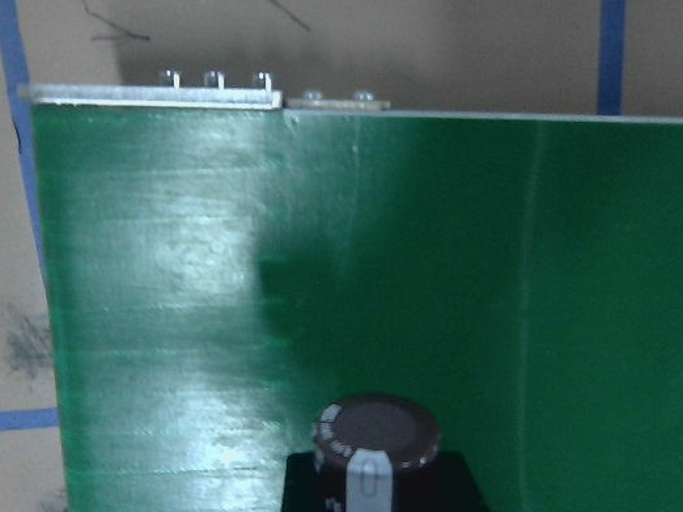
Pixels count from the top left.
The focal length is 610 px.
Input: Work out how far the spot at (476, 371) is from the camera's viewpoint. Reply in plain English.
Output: The camera is separated from the spot at (476, 371) by 20.6 centimeters.
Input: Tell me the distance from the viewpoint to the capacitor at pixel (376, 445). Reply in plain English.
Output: The camera's distance to the capacitor at pixel (376, 445) comes out to 13.5 centimeters.
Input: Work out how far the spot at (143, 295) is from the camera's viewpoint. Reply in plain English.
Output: The camera is separated from the spot at (143, 295) by 19.8 centimeters.
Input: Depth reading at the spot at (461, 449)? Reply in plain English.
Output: The photo places the spot at (461, 449) at a depth of 21.1 centimeters.
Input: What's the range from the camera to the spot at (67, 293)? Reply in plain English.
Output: The camera is separated from the spot at (67, 293) by 19.7 centimeters.
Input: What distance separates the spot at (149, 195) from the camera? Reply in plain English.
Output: From where the picture was taken, the spot at (149, 195) is about 19.1 centimeters away.
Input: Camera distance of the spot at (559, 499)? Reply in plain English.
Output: Along the camera's viewing axis, the spot at (559, 499) is 21.6 centimeters out.
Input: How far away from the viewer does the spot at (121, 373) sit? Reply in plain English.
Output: The photo places the spot at (121, 373) at a depth of 20.4 centimeters.
